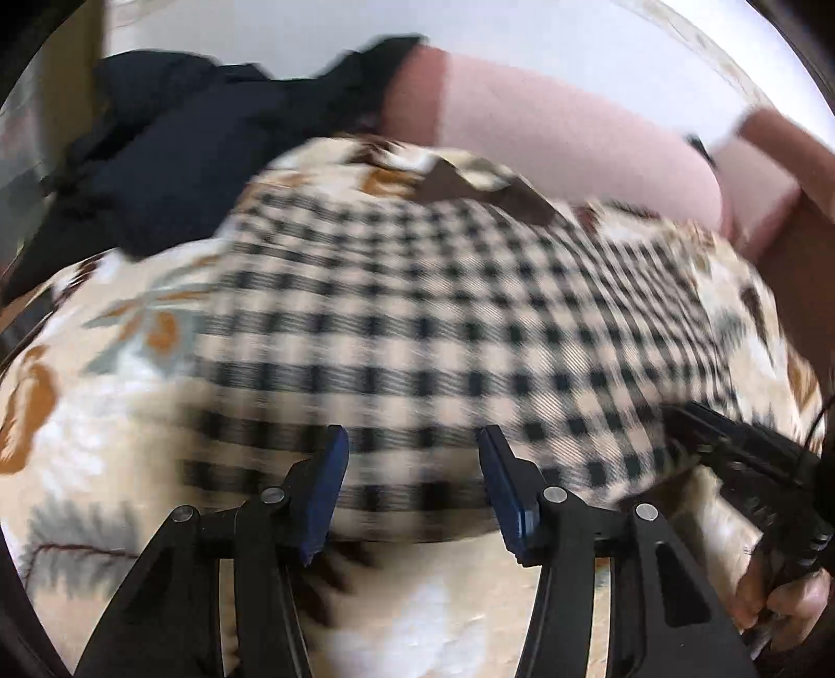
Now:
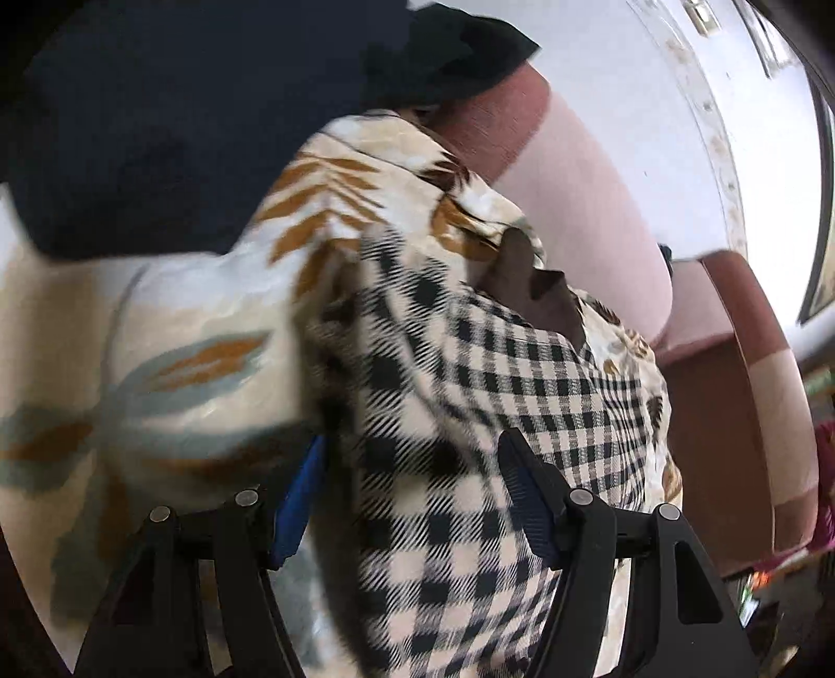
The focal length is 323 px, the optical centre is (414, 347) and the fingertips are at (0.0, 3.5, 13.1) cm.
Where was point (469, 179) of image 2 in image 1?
[392, 148]
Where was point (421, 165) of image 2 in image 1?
[343, 157]
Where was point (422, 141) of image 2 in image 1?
[341, 144]
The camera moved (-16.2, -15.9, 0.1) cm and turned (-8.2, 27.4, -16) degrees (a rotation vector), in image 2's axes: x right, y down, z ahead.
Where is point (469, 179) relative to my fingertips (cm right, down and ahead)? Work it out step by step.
Same point in image 1: (392, 148)
Lens distortion: significant, but it mostly cancels in the depth
Without the rotation = (392, 148) rotated by (8.2, -27.4, 16) degrees = (290, 24)
Shift in x = 290 - 469 = -179 px
Pixels from centre = 290 - 414 = -124 px
Depth = (focal length * move right - pixels from centre * move ahead) / shift = (323 * (-16.2) - (-124) * 0.1) / (-179) = (-5232.6 - (-12.4)) / (-179) = -5220.2 / (-179) = 29.2 cm
Right of the camera ~ 5.7 cm
Down from the camera ~ -17.1 cm
From the fingertips = (right, down, depth) - fingertips = (5.7, -17.1, 29.2) - (0.0, 3.5, 13.1) = (5.7, -20.6, 16.1) cm
Between the fingers? no
